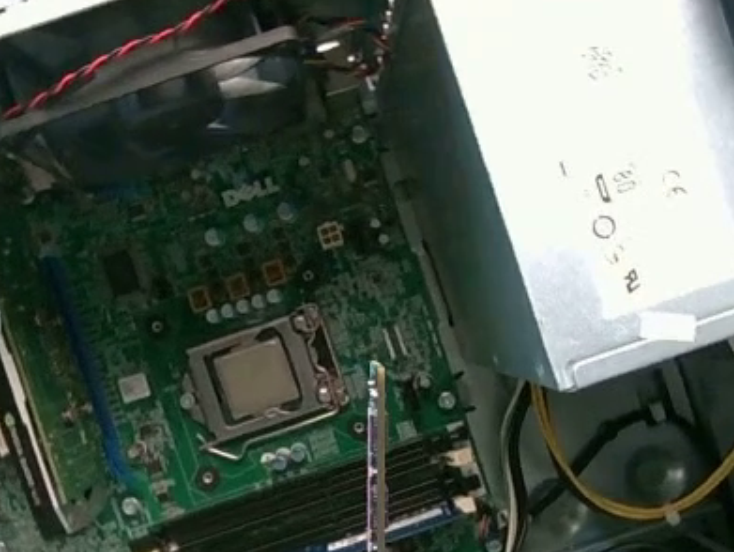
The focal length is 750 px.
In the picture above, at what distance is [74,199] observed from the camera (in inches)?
13.64

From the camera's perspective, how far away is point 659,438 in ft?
1.198

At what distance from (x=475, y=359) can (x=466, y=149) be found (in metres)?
0.131

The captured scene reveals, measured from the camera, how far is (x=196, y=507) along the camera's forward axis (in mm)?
339

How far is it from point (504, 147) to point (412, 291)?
0.483 feet

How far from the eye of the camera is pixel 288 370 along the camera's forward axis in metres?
0.342

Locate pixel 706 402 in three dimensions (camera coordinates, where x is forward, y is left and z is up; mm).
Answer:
(349, -157, -59)

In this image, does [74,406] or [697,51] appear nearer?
[697,51]

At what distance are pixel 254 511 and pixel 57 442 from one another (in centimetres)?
10.1

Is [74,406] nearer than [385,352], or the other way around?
[74,406]

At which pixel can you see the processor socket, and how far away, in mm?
[256,376], 340 mm

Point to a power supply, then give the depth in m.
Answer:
[605,186], 0.215 m

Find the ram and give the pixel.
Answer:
[376,487]

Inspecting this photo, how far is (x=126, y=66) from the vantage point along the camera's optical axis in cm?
20.7

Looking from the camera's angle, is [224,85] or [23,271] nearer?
[224,85]

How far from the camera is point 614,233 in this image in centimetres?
21.4

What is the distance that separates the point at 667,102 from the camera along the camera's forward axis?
217 mm

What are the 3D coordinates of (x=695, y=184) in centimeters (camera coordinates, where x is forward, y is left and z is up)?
(21.6, -9.3, 2.5)

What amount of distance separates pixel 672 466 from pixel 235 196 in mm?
249

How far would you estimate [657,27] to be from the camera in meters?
0.218
